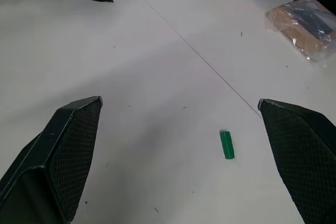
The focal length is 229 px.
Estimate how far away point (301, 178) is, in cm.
7.3
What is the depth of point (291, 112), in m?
0.078
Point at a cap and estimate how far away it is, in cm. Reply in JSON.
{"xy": [227, 144], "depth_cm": 27.8}
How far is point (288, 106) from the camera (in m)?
0.083
